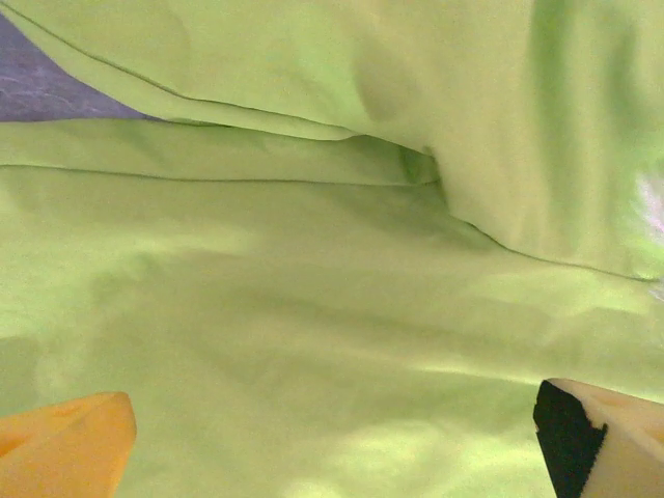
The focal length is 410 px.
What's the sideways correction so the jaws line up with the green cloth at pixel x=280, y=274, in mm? Maybe 21 mm to the left.
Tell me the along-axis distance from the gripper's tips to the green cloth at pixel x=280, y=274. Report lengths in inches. About 3.1 in, forward only.
